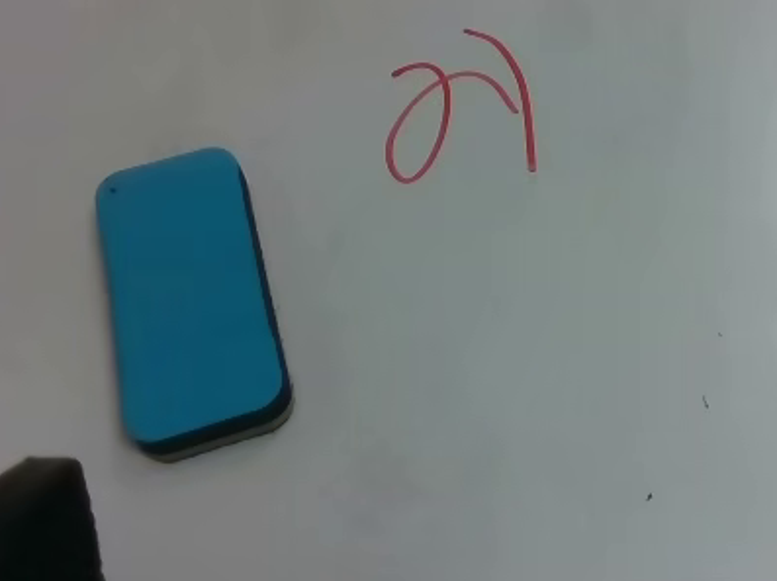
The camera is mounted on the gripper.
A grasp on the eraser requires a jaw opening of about 52mm.
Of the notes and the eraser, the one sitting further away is the notes.
